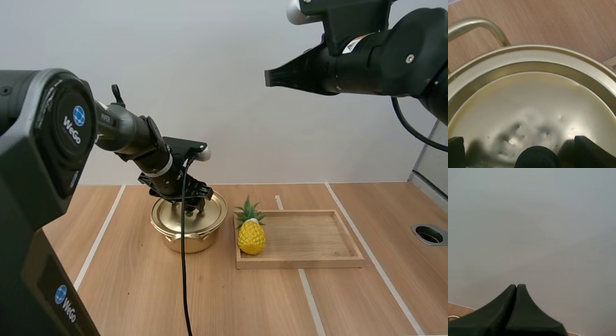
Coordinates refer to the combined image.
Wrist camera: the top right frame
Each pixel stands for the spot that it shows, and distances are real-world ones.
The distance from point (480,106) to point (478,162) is 0.037 metres.
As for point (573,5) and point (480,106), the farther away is point (573,5).
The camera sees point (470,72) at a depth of 0.134 metres.
